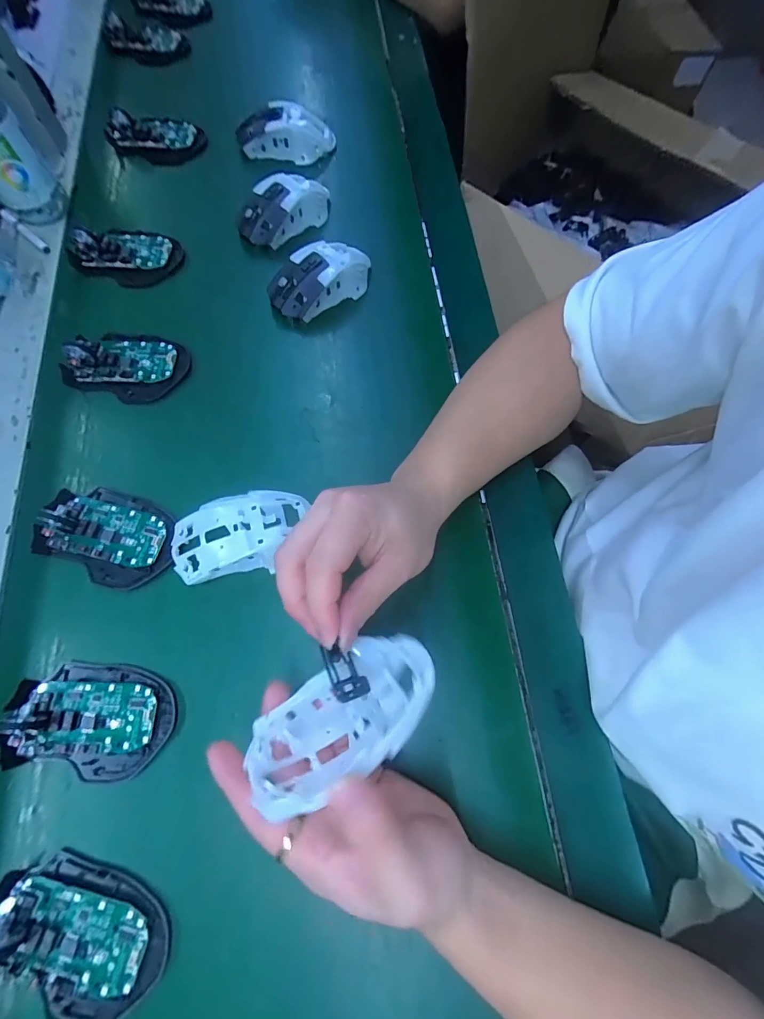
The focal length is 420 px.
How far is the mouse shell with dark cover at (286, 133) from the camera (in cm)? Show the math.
Opposite edges: (236, 129), (336, 142)
Real size ≈ 12.1 cm
Size in pixels = √((336 − 236)² + (142 − 129)²) = 101 px
Depth = focal length × real size ÷ size in pixels = 420 × 12.1 ÷ 101 = 50.3 cm
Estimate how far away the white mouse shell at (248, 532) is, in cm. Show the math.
Opposite edges: (174, 528), (309, 508)
Real size ≈ 11.0 cm
Size in pixels = √((309 − 174)² + (528 − 508)²) = 136 px
Depth = focal length × real size ÷ size in pixels = 420 × 11.0 ÷ 136 = 34.0 cm
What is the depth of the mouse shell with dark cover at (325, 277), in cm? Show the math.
Opposite edges: (270, 304), (369, 257)
Real size ≈ 11.2 cm
Size in pixels = √((369 − 270)² + (304 − 257)²) = 110 px
Depth = focal length × real size ÷ size in pixels = 420 × 11.2 ÷ 110 = 42.8 cm
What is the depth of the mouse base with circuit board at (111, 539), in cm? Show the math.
Opposite edges: (35, 521), (171, 559)
Real size ≈ 11.6 cm
Size in pixels = √((171 − 35)² + (559 − 521)²) = 141 px
Depth = focal length × real size ÷ size in pixels = 420 × 11.6 ÷ 141 = 34.6 cm
